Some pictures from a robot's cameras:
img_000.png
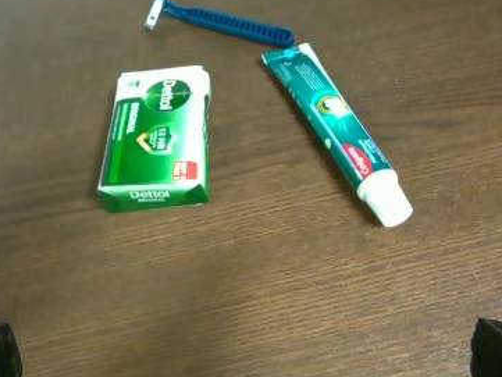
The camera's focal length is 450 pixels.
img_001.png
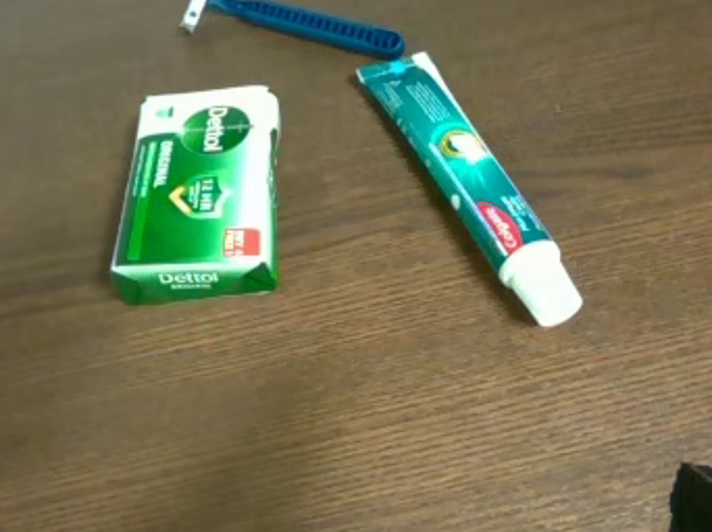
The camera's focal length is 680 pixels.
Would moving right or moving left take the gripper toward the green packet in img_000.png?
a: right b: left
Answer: b
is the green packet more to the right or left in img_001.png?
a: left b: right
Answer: a
